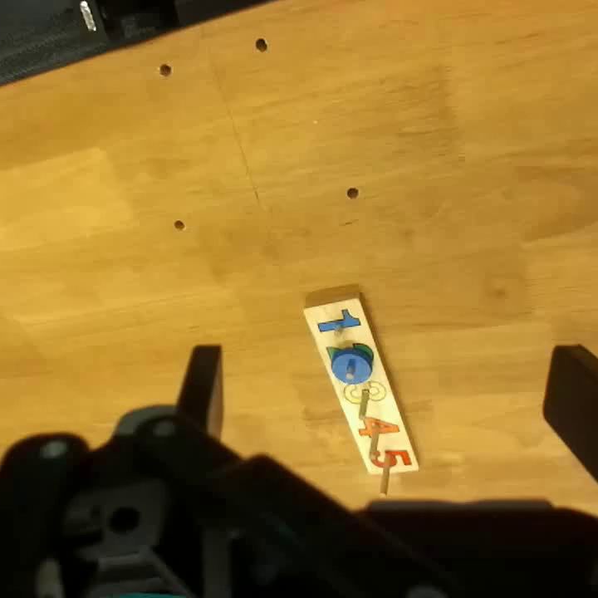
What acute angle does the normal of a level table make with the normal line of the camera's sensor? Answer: Approximately 34°
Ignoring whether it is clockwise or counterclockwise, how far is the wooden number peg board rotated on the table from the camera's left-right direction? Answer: Approximately 70°
